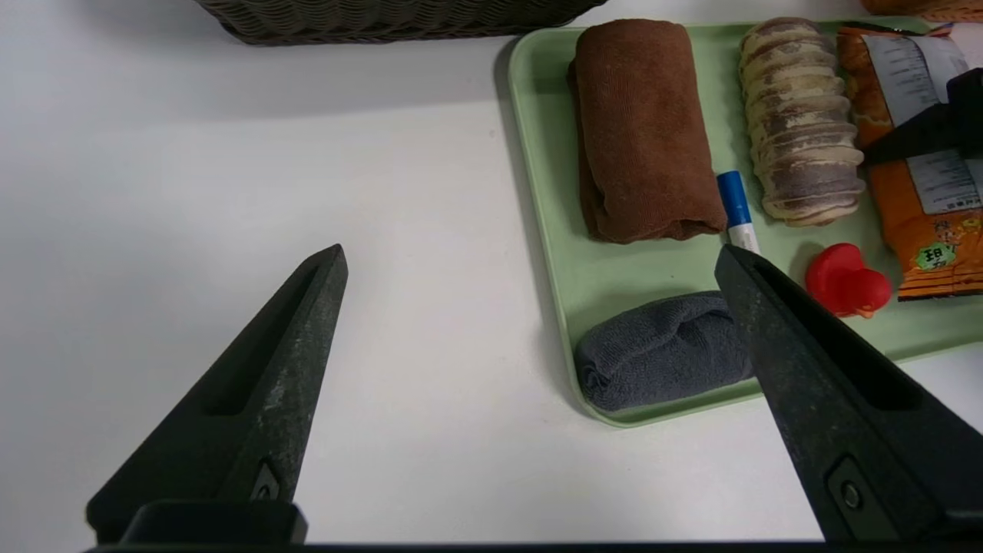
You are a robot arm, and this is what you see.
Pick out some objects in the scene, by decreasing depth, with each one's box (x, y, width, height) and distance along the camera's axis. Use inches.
orange snack bag: [838, 25, 145, 275], 13.2 in
red rubber duck: [806, 243, 86, 76], 13.1 in
blue and white marker: [717, 171, 43, 83], 13.1 in
brown striped bread: [739, 18, 126, 209], 12.8 in
green tray: [509, 24, 474, 403], 12.7 in
brown towel: [568, 19, 158, 224], 11.1 in
dark gray towel: [574, 292, 179, 120], 10.7 in

